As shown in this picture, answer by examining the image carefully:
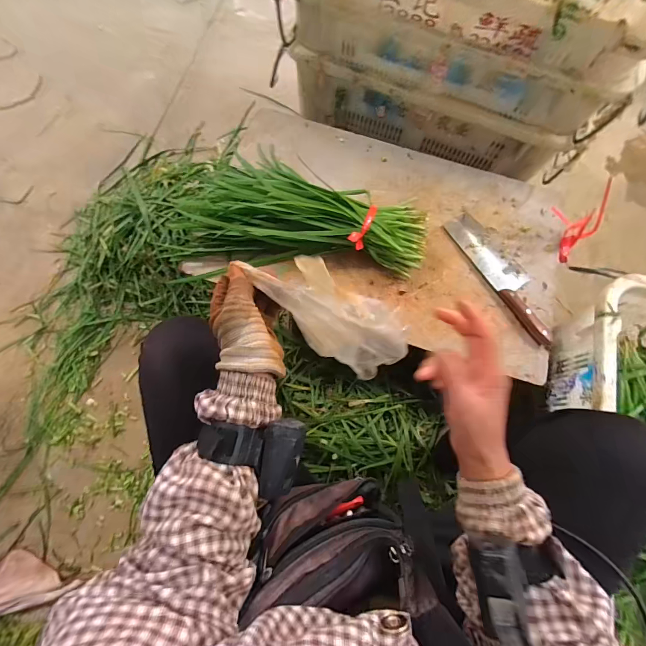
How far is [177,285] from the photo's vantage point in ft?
2.76

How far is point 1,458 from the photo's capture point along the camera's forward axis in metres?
0.77

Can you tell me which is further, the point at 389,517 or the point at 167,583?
the point at 389,517

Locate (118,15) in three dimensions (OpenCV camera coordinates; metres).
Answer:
(-0.700, -1.051, 1.154)

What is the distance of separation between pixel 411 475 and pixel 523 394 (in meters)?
0.32

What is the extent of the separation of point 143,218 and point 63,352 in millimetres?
386

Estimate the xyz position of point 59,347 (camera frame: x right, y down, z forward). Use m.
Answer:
(-0.659, 0.061, 0.842)

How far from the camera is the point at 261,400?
32.6cm

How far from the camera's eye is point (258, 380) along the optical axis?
1.069 feet

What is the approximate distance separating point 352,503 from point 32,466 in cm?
81.2

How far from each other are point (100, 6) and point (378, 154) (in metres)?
1.23

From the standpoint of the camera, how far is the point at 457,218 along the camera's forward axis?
66.9 cm

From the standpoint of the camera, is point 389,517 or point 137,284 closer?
point 389,517

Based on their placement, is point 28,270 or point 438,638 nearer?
point 438,638

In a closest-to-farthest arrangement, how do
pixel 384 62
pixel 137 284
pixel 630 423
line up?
1. pixel 630 423
2. pixel 384 62
3. pixel 137 284

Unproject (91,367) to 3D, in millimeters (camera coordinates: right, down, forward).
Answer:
(-574, 110, 837)

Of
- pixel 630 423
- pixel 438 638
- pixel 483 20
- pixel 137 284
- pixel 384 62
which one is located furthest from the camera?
pixel 137 284

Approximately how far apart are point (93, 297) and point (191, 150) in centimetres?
54.0

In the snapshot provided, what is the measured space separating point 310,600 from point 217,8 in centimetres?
165.5

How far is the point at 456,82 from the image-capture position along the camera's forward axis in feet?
2.15

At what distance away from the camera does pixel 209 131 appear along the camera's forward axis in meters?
1.10

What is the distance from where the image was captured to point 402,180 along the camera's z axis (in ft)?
2.28

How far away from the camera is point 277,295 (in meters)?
0.36
